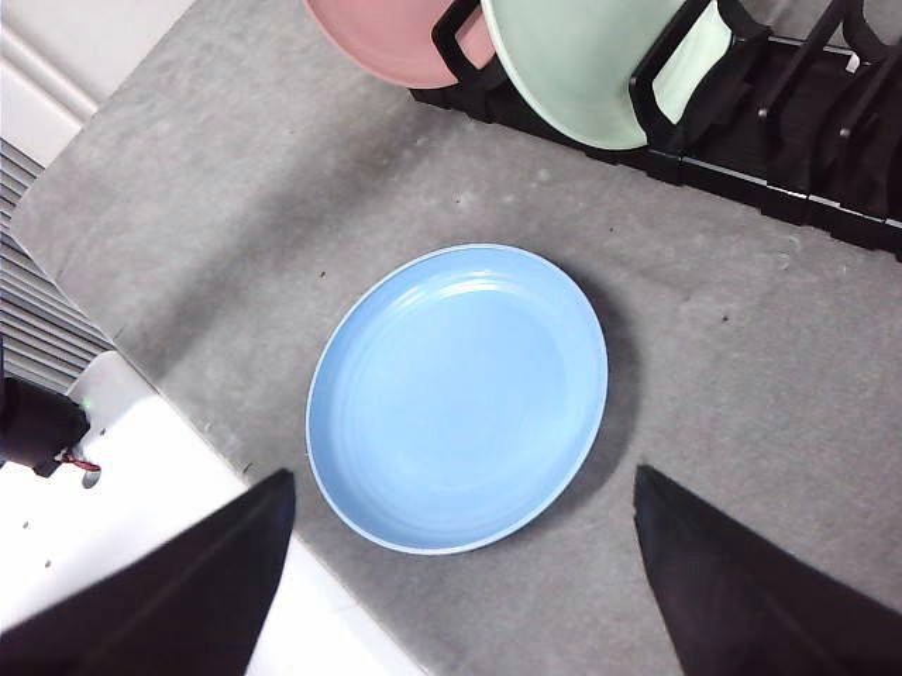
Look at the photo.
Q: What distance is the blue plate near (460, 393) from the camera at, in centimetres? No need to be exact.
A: 40 cm.
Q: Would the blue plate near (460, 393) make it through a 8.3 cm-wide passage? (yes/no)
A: No.
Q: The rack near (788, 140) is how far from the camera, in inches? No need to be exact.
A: 14 in.
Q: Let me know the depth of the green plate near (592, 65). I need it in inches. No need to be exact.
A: 16 in.
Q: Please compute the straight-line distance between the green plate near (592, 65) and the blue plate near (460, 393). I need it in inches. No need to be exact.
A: 9 in.
